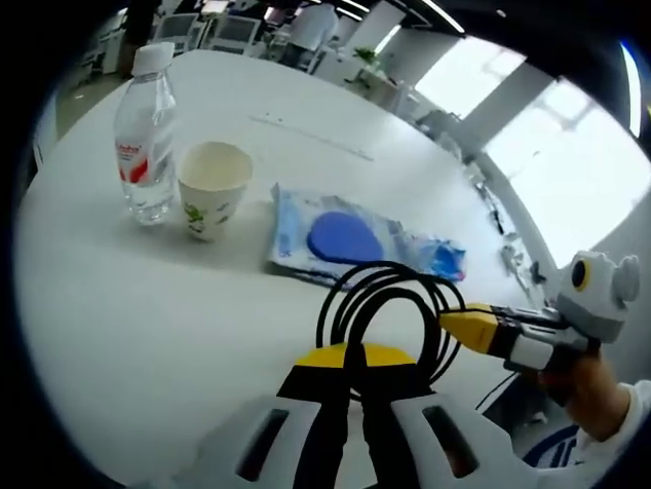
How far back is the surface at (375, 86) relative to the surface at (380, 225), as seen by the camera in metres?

Along the depth axis, the surface at (375, 86) lies beyond the surface at (380, 225) by 2.686 meters.

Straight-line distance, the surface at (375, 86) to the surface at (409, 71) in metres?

As the crow flies, the surface at (375, 86) to the surface at (409, 71) is 1.369 meters.

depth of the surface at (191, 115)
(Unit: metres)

The camera is separated from the surface at (191, 115) by 0.296 meters.

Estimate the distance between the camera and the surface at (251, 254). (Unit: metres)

The surface at (251, 254) lies at roughly 0.223 meters from the camera.

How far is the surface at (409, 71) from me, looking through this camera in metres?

From the viewpoint of this photo, the surface at (409, 71) is 3.339 meters away.

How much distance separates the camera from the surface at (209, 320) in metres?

The camera sees the surface at (209, 320) at a depth of 0.169 meters.

